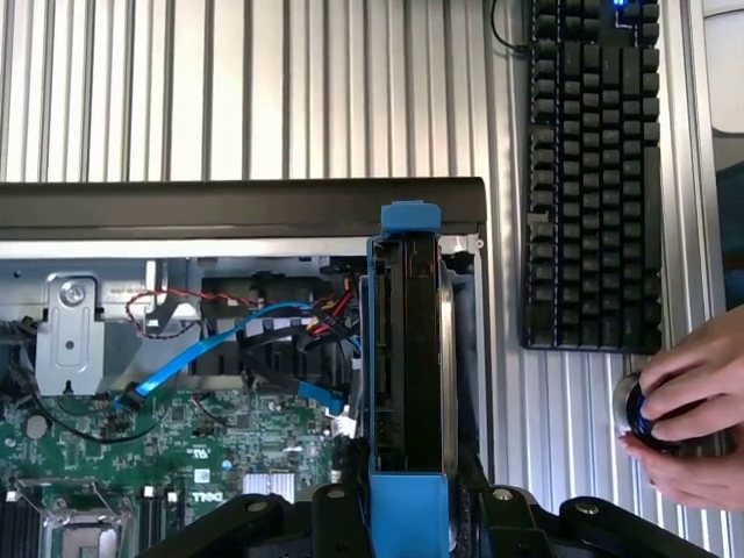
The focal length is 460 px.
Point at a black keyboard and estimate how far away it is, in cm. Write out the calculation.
Location: (593, 243)
Endpoints: (530, 176), (659, 176)
Size in pixels = 659 - 530 = 129 px
Real size ≈ 11.9 cm
Depth = focal length * real size / size in pixels = 460 * 11.9 / 129 = 42.4 cm
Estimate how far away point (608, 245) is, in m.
0.408
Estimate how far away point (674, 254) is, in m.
0.441
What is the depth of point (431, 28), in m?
0.461
